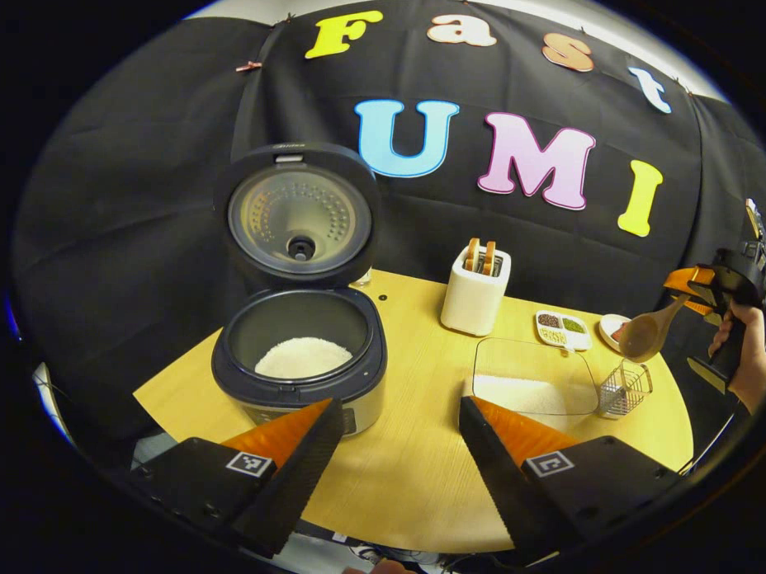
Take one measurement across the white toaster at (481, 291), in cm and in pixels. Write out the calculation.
Real size: about 11.9 cm
Endpoints: (448, 281), (502, 297)
Apparent size = sqrt((502 - 448)^2 + (297 - 281)^2) = 56 px
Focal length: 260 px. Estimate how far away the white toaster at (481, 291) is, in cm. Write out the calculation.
Distance from the camera = focal length * real size / apparent size = 260 * 11.9 / 56 = 55.2 cm
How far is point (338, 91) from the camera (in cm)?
66.3
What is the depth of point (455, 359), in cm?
50.1
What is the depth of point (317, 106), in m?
0.706
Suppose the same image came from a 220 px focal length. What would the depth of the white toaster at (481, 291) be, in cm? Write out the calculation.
Distance from the camera = focal length * real size / apparent size = 220 * 11.9 / 56 = 46.8 cm
